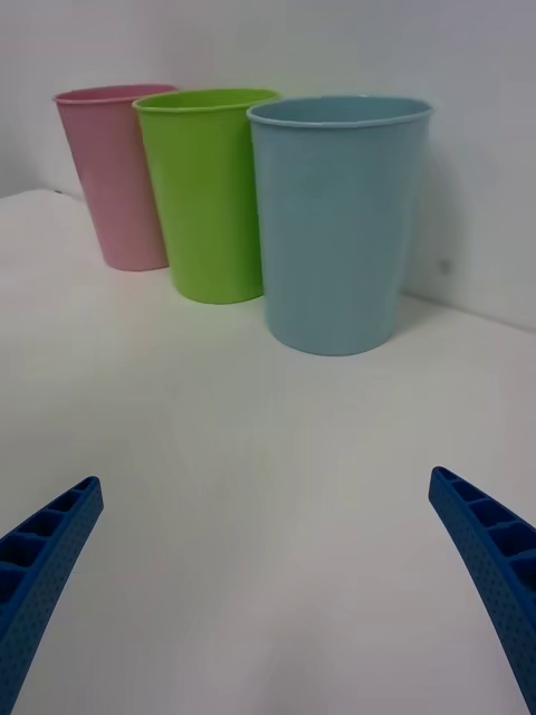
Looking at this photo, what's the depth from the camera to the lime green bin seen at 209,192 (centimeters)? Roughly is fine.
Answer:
about 47cm
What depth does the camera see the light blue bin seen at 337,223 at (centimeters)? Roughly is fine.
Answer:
about 37cm
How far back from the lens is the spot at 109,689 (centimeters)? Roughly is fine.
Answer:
about 23cm
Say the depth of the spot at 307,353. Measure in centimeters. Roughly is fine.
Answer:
about 47cm
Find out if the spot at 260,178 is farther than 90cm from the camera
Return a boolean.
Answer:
false
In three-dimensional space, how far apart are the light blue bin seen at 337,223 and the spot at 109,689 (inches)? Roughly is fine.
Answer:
about 14in
